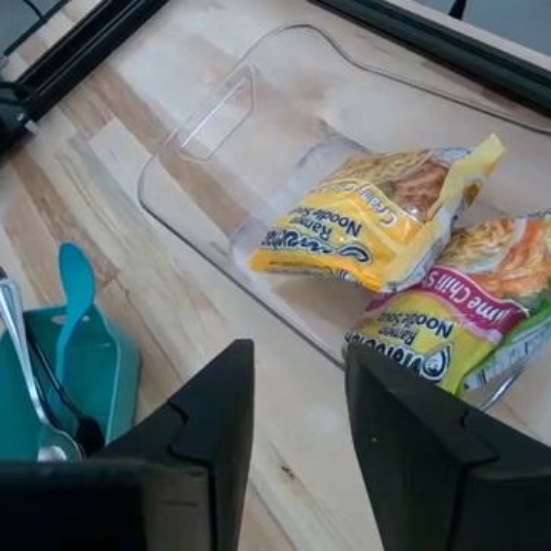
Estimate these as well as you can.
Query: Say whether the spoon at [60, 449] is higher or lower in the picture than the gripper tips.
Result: In the picture, the spoon at [60, 449] appears lower than the gripper tips.
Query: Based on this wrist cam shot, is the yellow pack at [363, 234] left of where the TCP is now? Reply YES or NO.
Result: NO
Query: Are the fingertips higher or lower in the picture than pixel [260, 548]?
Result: In the picture, the fingertips appear higher than pixel [260, 548].
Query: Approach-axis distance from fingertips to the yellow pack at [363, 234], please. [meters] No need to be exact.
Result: Around 0.17m to go.
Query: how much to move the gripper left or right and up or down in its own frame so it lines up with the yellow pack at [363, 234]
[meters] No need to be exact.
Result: Move the gripper 0.05m to the right and 0.02m down.
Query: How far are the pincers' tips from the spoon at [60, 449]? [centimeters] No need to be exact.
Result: 32cm, roughly.
